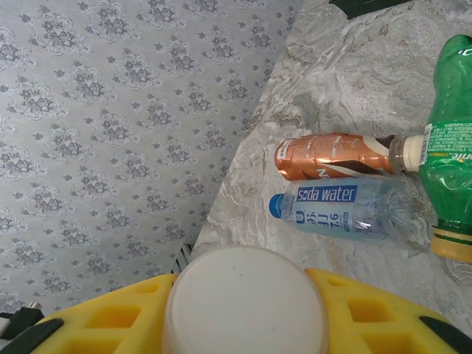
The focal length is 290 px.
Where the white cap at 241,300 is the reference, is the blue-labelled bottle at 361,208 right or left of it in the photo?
right

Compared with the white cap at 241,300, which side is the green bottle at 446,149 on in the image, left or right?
right

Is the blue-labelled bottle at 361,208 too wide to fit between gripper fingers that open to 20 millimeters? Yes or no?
yes

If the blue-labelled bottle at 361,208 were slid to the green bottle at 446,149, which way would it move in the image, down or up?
up

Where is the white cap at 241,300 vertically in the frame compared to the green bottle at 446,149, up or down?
down

